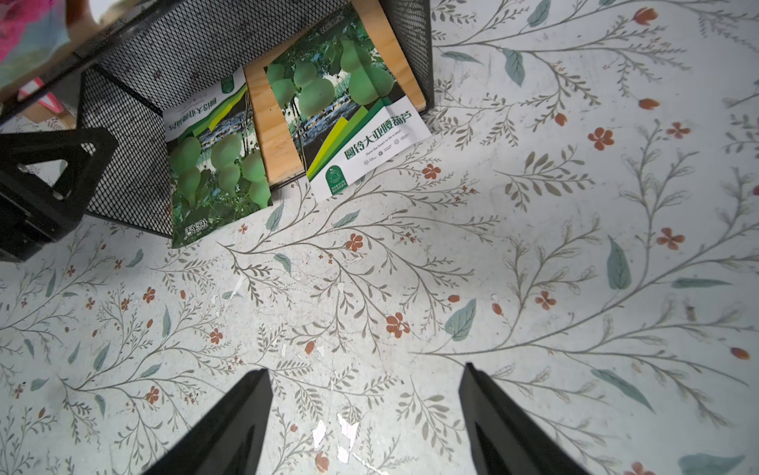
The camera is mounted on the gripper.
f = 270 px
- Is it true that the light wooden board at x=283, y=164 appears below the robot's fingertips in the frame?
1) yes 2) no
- 2)
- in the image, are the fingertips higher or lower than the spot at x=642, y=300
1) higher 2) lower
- 2)
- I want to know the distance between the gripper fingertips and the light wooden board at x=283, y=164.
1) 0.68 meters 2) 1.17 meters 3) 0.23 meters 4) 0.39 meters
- 3)
